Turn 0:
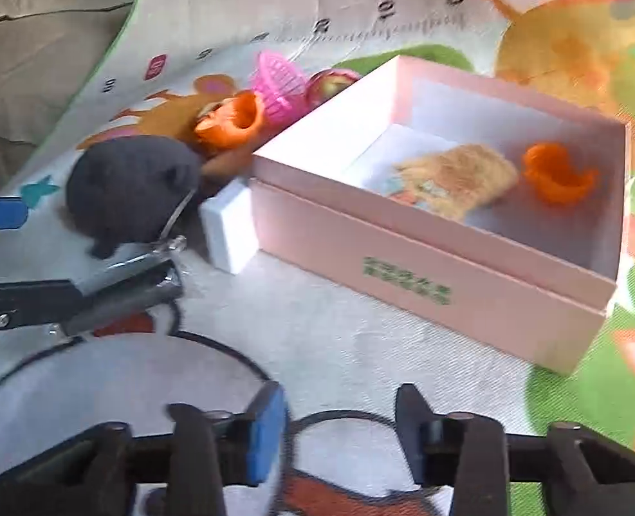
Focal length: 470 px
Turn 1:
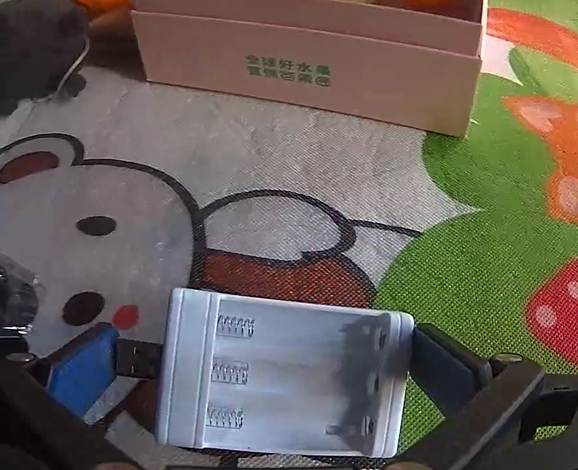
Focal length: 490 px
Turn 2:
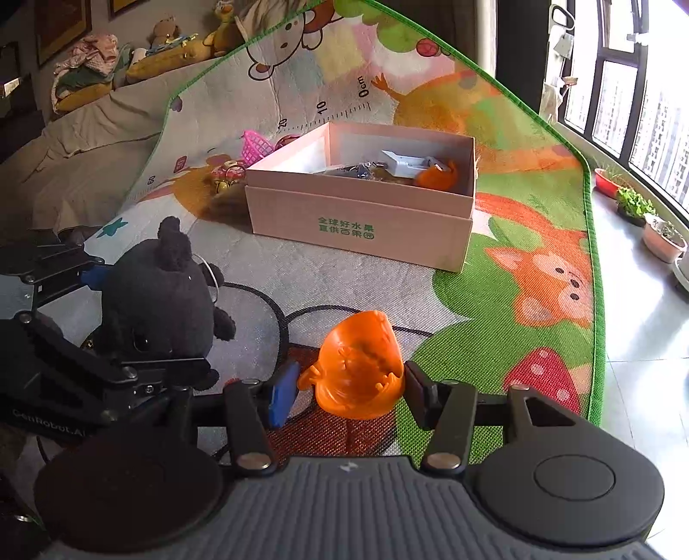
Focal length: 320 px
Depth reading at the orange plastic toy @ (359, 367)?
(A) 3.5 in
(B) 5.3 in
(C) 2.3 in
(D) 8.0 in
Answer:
(B)
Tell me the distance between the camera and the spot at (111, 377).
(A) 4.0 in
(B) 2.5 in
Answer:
(A)
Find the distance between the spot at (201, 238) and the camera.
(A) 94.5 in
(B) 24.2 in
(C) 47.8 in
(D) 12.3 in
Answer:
(D)
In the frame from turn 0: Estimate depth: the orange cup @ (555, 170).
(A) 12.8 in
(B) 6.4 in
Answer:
(A)
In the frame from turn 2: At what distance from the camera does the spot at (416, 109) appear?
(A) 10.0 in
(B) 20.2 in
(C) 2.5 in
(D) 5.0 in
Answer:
(B)
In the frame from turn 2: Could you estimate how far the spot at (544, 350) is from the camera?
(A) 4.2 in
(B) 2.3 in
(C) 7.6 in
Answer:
(C)
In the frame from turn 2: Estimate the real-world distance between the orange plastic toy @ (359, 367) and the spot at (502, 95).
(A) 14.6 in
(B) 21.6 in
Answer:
(B)
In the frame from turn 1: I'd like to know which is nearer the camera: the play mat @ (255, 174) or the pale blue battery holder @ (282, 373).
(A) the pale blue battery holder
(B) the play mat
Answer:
(A)
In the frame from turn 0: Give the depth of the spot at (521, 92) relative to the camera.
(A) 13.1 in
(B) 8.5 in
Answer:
(A)
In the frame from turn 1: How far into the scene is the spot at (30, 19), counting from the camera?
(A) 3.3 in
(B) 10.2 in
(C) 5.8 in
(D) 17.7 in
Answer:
(B)
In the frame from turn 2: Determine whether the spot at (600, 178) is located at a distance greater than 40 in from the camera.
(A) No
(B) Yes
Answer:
(B)
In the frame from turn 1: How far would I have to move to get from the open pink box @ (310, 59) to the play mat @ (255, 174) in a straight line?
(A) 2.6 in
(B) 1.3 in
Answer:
(A)
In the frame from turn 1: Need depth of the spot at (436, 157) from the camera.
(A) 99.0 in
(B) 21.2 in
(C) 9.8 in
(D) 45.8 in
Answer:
(C)
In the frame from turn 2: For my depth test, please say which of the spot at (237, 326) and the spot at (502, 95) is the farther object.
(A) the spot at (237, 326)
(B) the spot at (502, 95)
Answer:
(B)
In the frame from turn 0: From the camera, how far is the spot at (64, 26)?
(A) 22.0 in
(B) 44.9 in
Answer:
(B)
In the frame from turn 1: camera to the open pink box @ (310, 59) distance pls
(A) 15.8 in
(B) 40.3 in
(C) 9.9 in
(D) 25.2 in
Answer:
(C)
